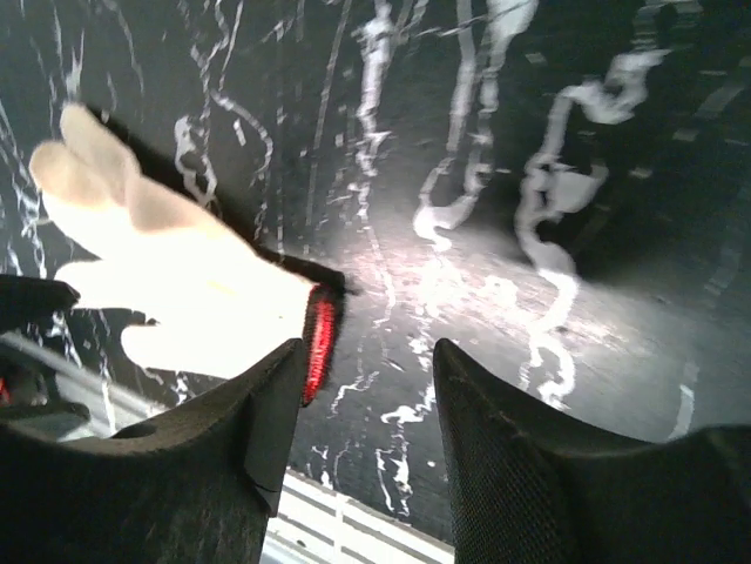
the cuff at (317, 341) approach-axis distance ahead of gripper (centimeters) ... 4.3
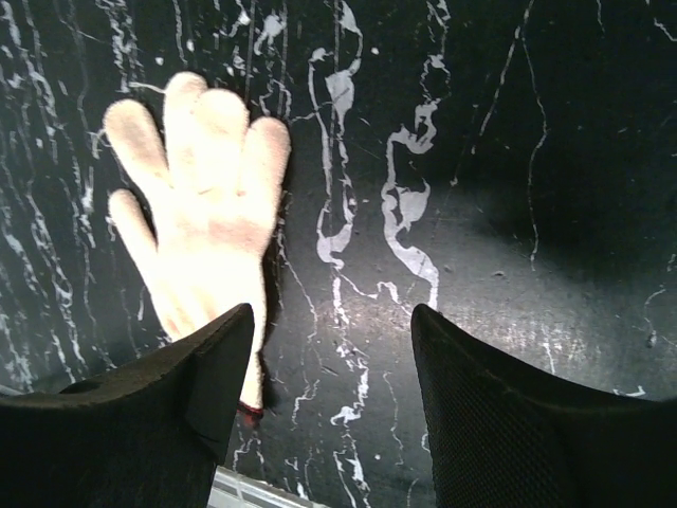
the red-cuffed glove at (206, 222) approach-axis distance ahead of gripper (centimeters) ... 8.9
